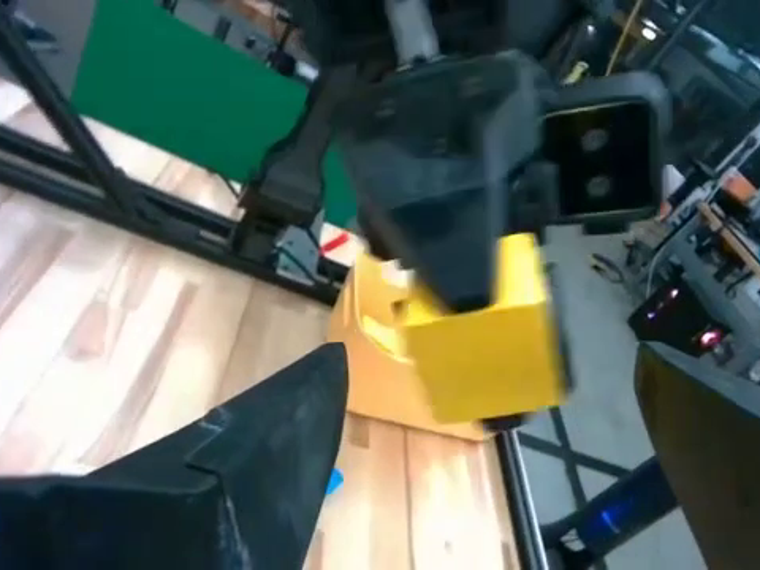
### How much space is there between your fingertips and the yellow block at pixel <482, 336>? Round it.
1 centimetre

